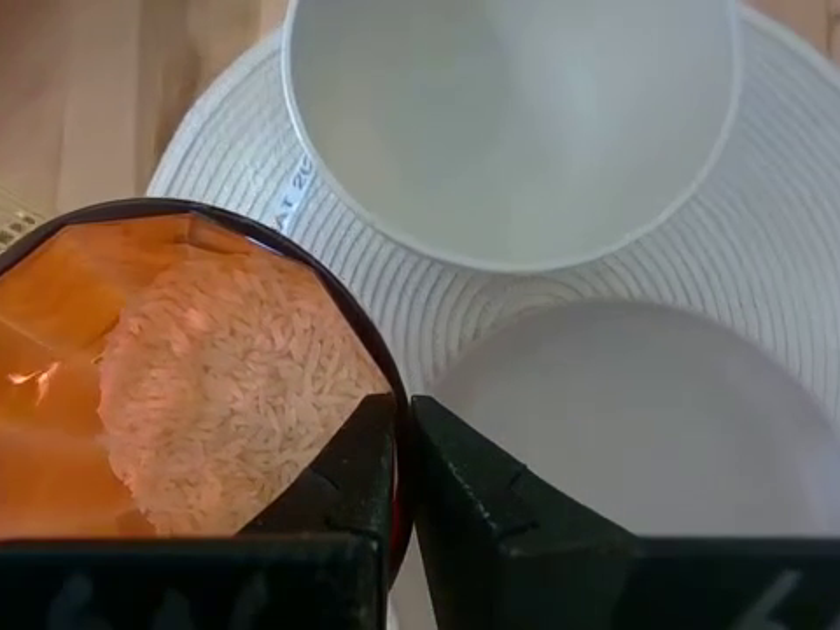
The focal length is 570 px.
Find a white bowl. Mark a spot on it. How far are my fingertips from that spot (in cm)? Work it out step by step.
Where the fingertips would meet: pixel (400, 420), depth ≈ 11.0 cm
White bowl: pixel (511, 123), depth ≈ 25.1 cm
Ahead = object depth - fingertip depth = 25.1 - 11.0 = 14.1 cm
Right of the fingertips ≈ 6.3 cm
Down from the fingertips ≈ -10.7 cm
Total distance = √(ahead² + right² + down²) = √(14.1² + 6.3² + (-10.7)²) = 18.8 cm
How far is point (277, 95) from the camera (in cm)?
25.8
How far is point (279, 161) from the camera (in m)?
0.25
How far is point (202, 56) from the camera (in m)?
0.27
